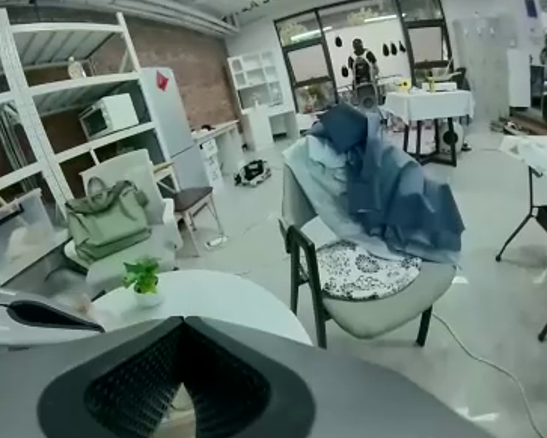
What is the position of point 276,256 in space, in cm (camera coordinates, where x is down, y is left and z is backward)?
(24.1, -2.4, -150.2)

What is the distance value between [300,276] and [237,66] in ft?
14.655

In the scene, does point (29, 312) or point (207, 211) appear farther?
point (207, 211)

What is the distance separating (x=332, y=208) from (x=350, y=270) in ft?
0.739

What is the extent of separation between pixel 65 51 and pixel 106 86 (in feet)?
1.769

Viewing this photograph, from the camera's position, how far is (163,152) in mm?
1667

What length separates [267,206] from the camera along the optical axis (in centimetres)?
214.8

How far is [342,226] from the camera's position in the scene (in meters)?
0.822

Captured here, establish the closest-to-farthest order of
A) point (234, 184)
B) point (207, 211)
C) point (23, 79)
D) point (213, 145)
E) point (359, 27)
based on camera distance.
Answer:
point (23, 79) → point (207, 211) → point (213, 145) → point (234, 184) → point (359, 27)

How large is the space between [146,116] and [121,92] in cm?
33.0

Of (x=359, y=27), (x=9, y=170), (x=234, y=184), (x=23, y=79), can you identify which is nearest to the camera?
(x=23, y=79)

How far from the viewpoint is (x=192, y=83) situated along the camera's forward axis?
9.929 ft

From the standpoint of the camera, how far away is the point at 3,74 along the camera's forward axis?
0.682 metres

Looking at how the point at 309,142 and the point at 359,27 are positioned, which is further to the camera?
the point at 359,27

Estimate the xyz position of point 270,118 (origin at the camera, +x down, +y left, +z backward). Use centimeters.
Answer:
(-205.8, -2.0, -455.9)

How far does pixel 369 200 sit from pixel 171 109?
1833 millimetres

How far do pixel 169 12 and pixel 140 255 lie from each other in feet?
10.541

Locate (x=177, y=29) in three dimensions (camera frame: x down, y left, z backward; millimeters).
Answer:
(-2969, 1244, -2656)

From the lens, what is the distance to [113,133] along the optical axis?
1.274 meters

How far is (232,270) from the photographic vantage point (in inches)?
55.75

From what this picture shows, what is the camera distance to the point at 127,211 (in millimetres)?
1020

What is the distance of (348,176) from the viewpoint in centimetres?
75.8

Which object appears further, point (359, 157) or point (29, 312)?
point (359, 157)
